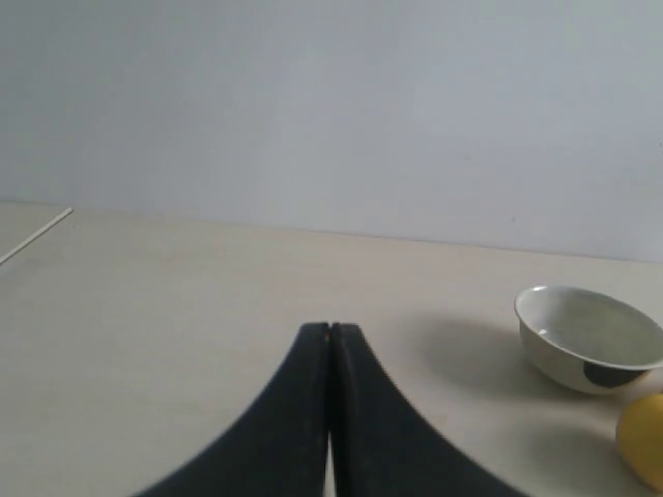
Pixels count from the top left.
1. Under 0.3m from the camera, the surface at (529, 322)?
no
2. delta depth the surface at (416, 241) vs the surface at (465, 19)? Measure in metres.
about 0.118m
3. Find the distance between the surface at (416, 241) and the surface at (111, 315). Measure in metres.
about 0.391m
